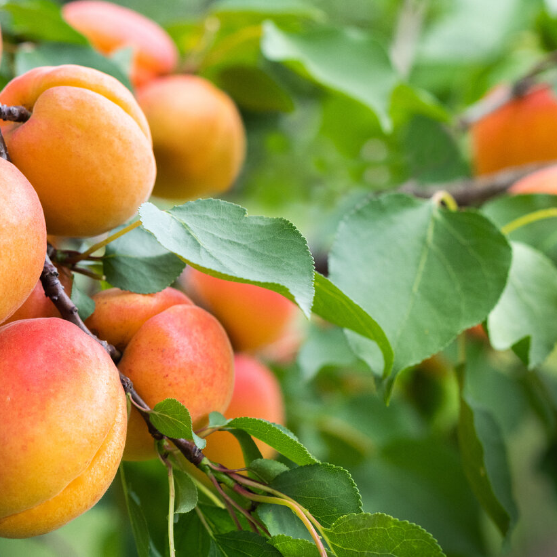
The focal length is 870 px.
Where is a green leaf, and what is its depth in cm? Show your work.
Location: (418, 272)
Endpoints: (335, 239), (495, 301)
Apparent span = sqrt((495 - 335)**2 + (301 - 239)**2) = 172 px
Actual span ~ 5.1 cm
Depth = focal length * actual span / apparent span = 870 * 5.1 / 172 = 25.8 cm
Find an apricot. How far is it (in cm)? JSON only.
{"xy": [28, 427], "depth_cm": 19.1}
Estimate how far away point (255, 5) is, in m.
0.358
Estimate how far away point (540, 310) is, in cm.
26.8
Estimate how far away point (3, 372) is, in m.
0.196
